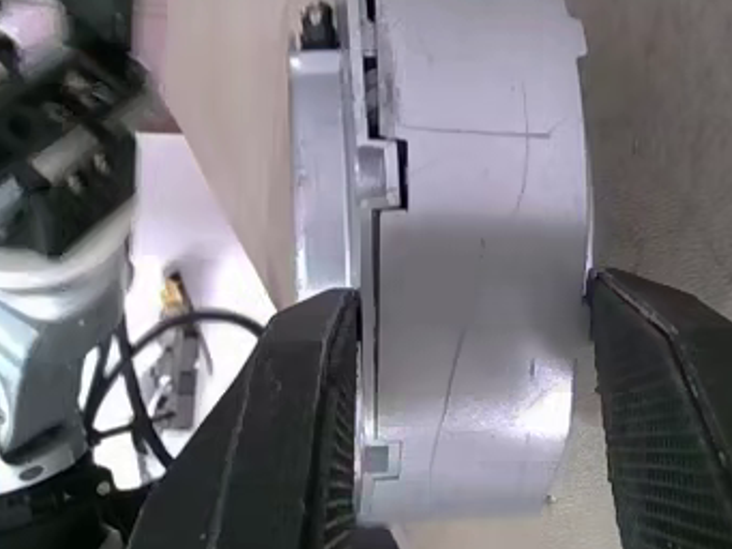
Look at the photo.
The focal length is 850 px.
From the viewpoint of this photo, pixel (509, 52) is 4 in away.
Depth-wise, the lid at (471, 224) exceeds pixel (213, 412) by 1 in.
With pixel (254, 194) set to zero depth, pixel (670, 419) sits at -12 in.
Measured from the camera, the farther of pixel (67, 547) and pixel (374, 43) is pixel (67, 547).
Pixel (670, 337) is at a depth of 3 in.
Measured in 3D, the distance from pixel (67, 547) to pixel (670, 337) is 12 in.
